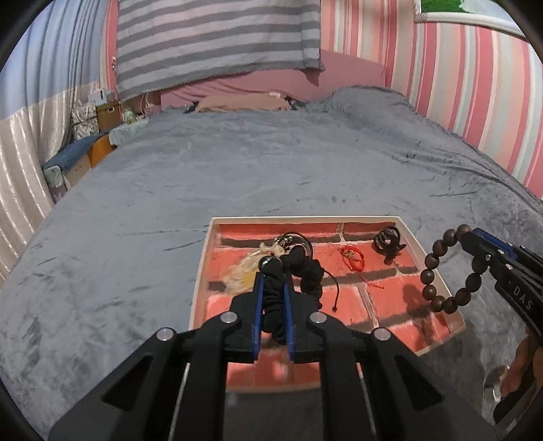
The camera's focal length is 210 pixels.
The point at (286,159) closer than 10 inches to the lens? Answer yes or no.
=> no
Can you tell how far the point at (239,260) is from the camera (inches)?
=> In camera coordinates, the point at (239,260) has a depth of 11.5 inches.
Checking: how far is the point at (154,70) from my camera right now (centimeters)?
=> The camera sees the point at (154,70) at a depth of 114.2 centimeters.
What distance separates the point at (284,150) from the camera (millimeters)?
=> Relative to the camera, the point at (284,150) sits at a depth of 639 millimeters.
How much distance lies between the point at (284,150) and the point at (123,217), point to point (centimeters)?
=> The actual distance between the point at (284,150) and the point at (123,217) is close to 49.9 centimeters.
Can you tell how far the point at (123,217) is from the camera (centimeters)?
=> In this image, the depth of the point at (123,217) is roughly 35.3 centimeters.
